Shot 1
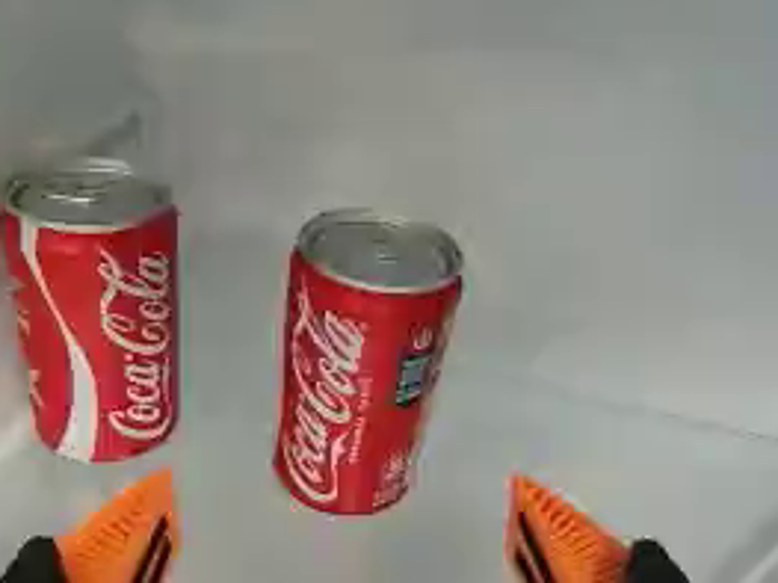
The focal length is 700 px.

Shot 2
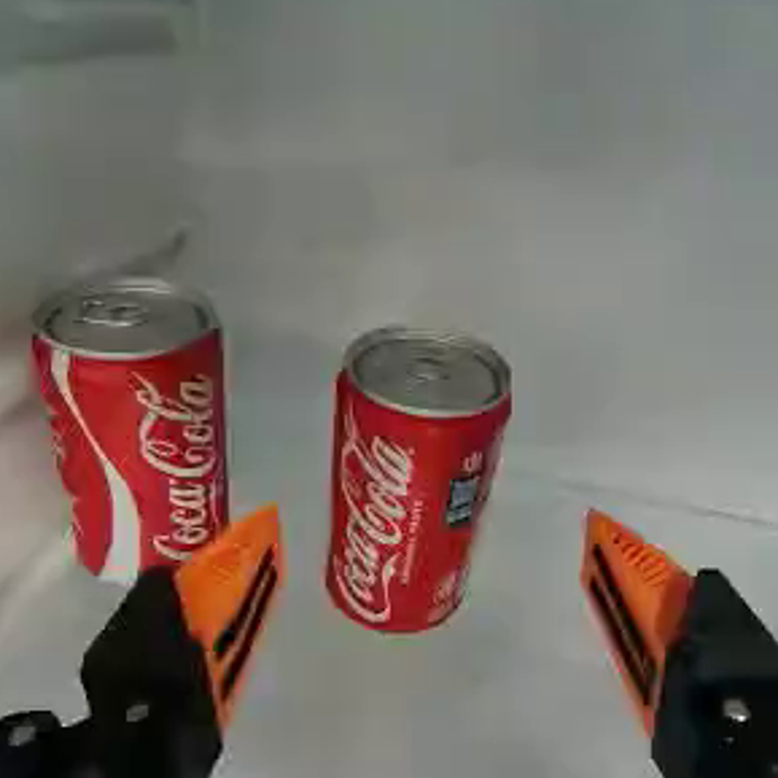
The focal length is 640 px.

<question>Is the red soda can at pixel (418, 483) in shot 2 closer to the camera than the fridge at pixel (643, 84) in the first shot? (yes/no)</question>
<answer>Yes</answer>
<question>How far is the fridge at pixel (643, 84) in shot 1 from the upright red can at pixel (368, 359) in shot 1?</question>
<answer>6.6 inches</answer>
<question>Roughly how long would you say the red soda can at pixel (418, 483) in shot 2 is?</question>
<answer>4.5 inches</answer>
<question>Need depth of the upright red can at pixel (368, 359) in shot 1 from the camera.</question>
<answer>9.2 inches</answer>
